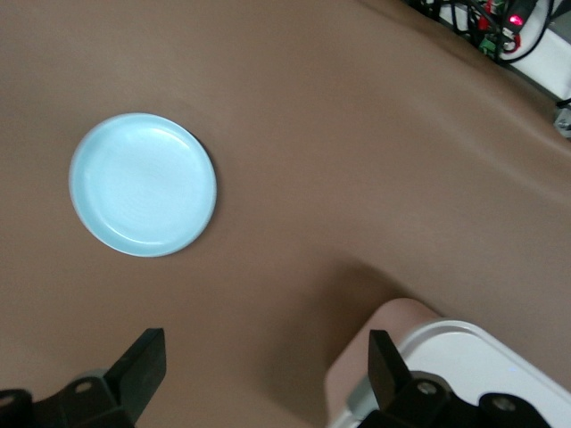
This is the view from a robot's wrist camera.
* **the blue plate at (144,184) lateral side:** Left
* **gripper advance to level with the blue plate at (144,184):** 11.9 inches
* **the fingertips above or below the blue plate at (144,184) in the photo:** Below
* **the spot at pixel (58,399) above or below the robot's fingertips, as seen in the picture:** Below
